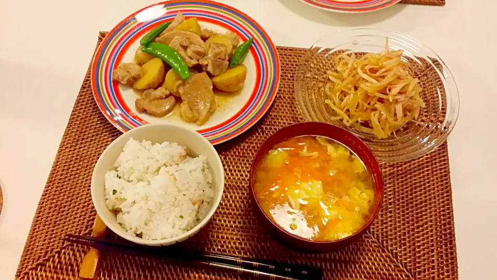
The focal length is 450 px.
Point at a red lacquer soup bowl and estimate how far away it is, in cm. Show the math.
Location: (341, 139)
Endpoints: (295, 248), (338, 127)
Size in pixels = √((338 - 295)² + (248 - 127)²) = 128 px
Real size ≈ 10.4 cm
Depth = focal length × real size / size in pixels = 450 × 10.4 / 128 = 36.6 cm
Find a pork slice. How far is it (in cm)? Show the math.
Location: (197, 99)
Endpoints: (196, 124), (199, 73)
Size in pixels = √((199 - 196)² + (124 - 73)²) = 51 px
Real size ≈ 4.9 cm
Depth = focal length × real size / size in pixels = 450 × 4.9 / 51 = 43.2 cm
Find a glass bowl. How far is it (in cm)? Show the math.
Location: (420, 68)
Endpoints: (302, 59), (456, 120)
Size in pixels = √((456 - 302)² + (120 - 59)²) = 166 px
Real size ≈ 16.8 cm
Depth = focal length × real size / size in pixels = 450 × 16.8 / 166 = 45.5 cm
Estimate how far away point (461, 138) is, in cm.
46.0
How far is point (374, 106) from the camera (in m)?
0.429
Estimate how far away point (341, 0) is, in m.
0.523
